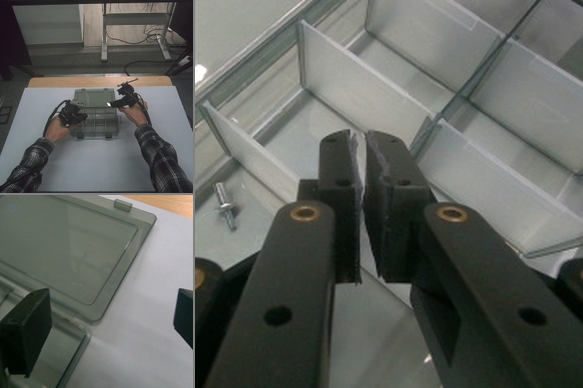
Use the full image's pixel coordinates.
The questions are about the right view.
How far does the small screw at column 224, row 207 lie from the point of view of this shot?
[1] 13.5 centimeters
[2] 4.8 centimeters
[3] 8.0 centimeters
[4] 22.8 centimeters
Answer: 1
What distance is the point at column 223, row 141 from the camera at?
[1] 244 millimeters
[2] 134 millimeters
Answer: 2
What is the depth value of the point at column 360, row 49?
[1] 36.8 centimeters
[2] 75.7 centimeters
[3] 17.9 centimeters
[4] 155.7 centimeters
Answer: 3
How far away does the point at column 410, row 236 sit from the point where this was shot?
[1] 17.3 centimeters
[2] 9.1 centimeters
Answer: 2
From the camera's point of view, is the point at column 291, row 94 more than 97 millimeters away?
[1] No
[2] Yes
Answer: 2
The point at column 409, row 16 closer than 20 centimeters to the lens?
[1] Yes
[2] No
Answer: 1
